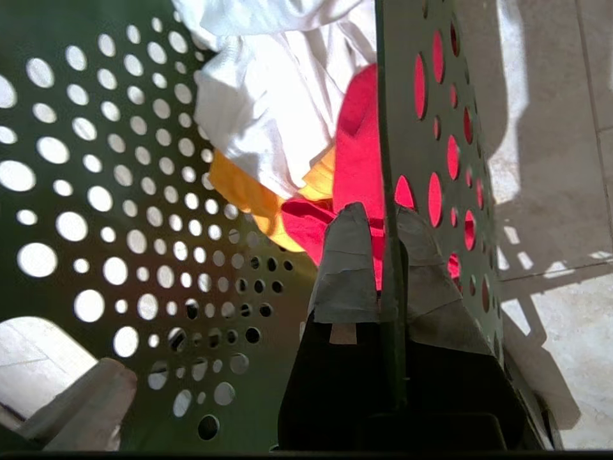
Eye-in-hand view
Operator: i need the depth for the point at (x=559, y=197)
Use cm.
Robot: 48.9 centimetres.
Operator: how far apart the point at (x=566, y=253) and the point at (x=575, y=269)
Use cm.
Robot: 2.7 centimetres.
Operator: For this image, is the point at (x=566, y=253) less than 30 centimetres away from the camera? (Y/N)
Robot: N.
